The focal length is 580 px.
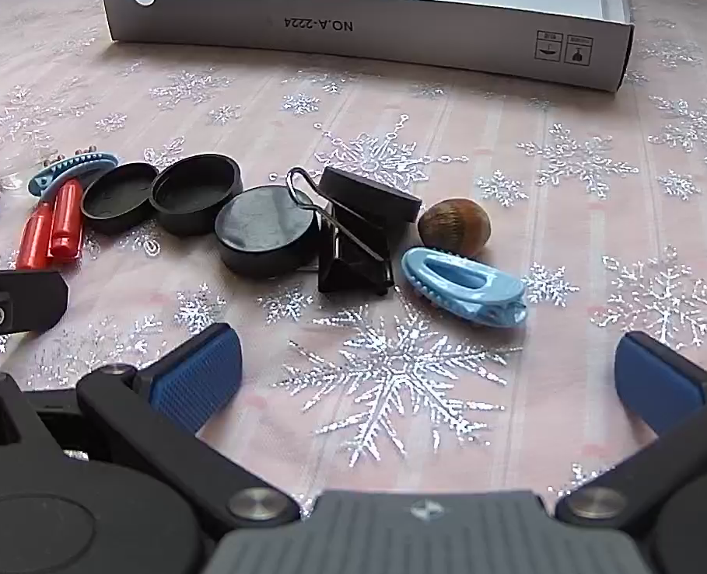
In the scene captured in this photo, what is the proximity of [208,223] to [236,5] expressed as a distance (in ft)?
0.480

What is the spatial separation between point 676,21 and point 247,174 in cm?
28.8

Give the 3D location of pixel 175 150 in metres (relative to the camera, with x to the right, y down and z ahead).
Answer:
(-0.075, -0.055, 0.230)

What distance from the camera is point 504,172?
20.7 cm

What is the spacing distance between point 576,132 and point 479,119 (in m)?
0.042

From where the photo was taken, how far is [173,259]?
18.5 centimetres

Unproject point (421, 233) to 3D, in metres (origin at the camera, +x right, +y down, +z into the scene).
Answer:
(0.021, -0.016, 0.176)

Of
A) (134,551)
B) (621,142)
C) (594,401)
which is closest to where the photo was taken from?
(134,551)

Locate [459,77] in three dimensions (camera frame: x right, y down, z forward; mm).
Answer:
(48, -98, 255)

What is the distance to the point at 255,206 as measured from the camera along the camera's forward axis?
7.30 inches

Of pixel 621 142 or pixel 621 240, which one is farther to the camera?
pixel 621 142

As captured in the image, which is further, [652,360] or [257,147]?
[257,147]

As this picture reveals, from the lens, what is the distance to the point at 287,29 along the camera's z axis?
0.271m

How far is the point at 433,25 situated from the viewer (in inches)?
9.65

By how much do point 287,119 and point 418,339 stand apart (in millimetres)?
123

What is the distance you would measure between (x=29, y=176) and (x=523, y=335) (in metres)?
0.214

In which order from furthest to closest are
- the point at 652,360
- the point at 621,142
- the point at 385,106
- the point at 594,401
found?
1. the point at 385,106
2. the point at 621,142
3. the point at 594,401
4. the point at 652,360

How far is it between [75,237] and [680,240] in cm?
21.2

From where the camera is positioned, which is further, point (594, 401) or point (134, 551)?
point (594, 401)

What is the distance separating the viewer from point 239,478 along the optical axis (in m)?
0.068

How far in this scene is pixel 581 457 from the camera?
13.2cm

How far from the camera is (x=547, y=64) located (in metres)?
0.240

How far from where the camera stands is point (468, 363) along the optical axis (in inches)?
6.07
